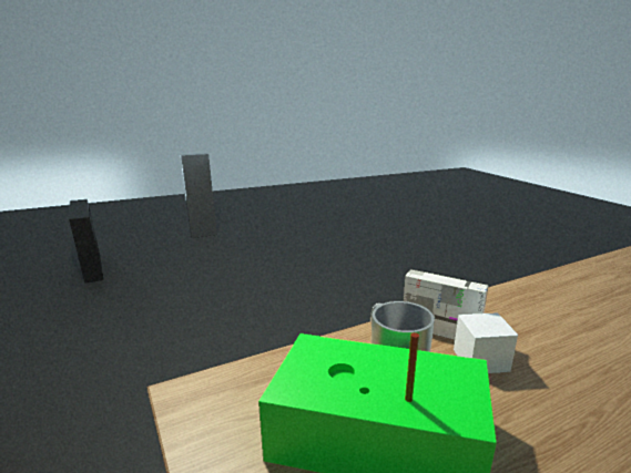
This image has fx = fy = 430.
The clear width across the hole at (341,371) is 2.7 cm.
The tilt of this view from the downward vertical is 71 degrees.
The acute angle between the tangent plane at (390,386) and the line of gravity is 90 degrees.
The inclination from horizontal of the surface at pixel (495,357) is 90 degrees.
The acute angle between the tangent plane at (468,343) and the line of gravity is 1 degree.
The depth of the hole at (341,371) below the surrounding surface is 0.8 cm.
